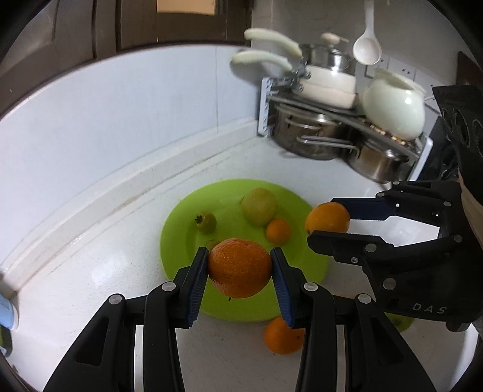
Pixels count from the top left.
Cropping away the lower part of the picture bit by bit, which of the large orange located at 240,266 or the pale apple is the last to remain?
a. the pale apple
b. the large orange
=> a
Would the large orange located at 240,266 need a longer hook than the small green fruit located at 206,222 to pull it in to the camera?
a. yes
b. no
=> b
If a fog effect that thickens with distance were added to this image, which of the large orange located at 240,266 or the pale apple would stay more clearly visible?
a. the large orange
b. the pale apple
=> a
